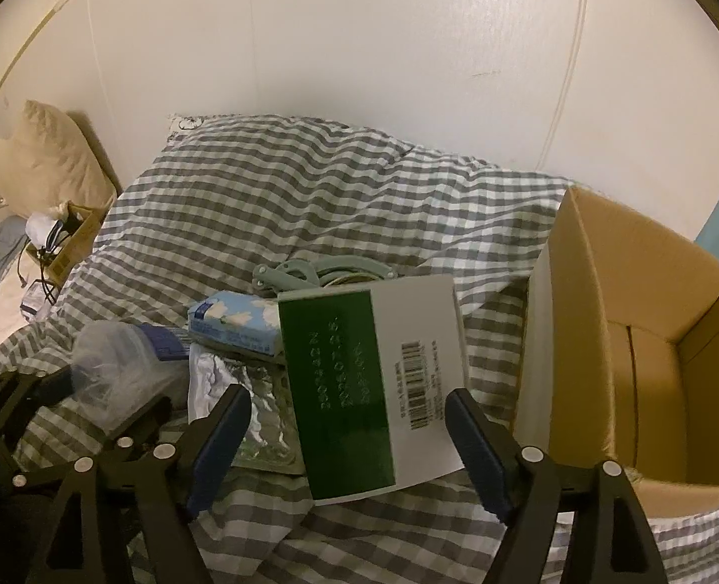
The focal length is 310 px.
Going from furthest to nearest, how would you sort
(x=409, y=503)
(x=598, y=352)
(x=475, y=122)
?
(x=475, y=122) → (x=409, y=503) → (x=598, y=352)

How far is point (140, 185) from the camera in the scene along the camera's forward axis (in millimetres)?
284

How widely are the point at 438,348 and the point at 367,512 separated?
0.310ft

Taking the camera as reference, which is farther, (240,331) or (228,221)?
(228,221)

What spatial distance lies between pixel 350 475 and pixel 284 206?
24.2 cm

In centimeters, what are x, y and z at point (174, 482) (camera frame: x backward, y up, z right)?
(-5.6, -4.6, -4.5)

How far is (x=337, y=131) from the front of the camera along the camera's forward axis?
1.052ft

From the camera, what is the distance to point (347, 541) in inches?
4.37

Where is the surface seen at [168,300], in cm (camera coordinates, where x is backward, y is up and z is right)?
(-24.7, -0.5, -17.3)

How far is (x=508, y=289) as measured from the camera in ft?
0.763

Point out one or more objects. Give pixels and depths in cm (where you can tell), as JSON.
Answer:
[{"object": "silver foil pouch", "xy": [270, 420], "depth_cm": 16.8}, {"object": "grey checked duvet", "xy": [298, 206], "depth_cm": 28.5}, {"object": "open cardboard box", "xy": [650, 363]}, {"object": "blue tissue pack", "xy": [233, 327], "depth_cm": 18.8}]

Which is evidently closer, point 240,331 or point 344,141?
point 240,331

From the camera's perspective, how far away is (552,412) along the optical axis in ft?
0.376

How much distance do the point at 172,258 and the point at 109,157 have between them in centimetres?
51.5

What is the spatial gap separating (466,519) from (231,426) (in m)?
0.127

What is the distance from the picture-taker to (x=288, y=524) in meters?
0.110

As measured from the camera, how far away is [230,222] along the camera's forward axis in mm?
269

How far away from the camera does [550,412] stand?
0.117 metres
